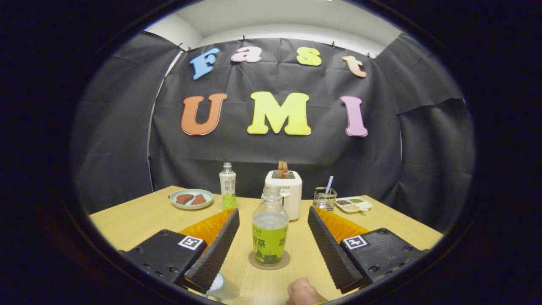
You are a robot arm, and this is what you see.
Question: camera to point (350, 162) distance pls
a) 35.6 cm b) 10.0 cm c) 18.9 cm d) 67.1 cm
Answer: d

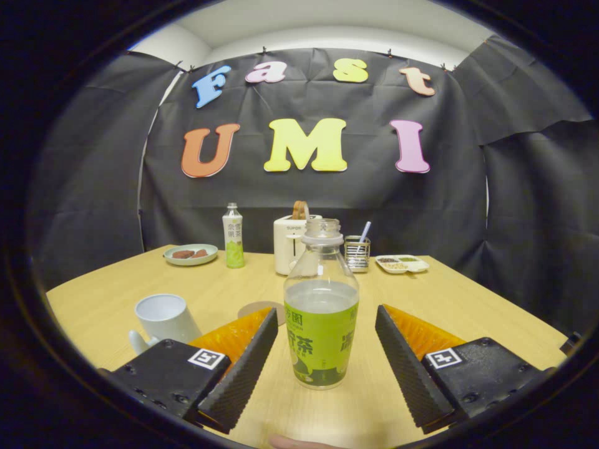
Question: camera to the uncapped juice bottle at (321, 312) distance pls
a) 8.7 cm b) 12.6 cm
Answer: b

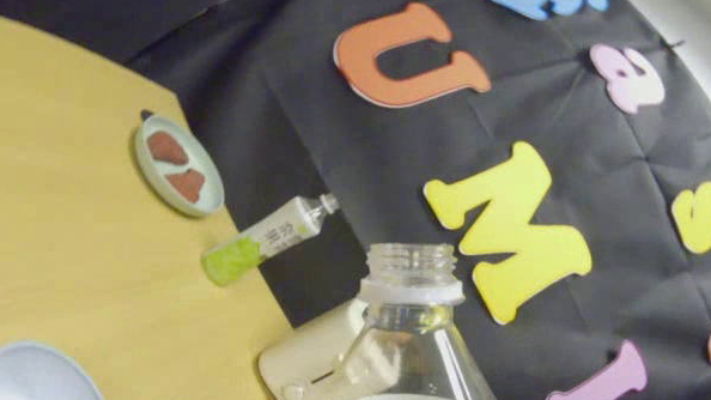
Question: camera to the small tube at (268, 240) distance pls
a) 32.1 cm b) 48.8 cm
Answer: b

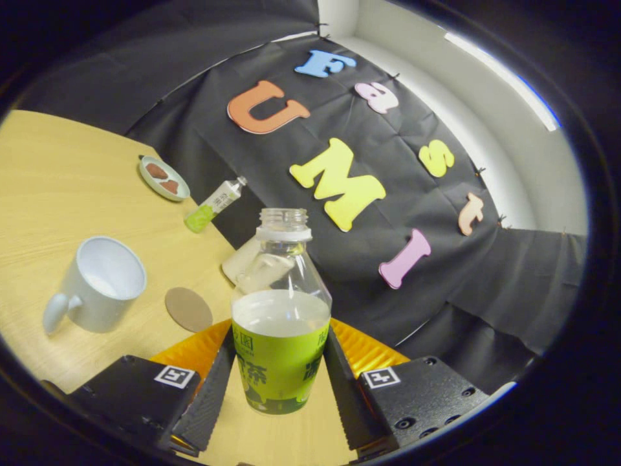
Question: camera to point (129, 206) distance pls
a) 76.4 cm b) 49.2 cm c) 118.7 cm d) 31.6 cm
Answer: d

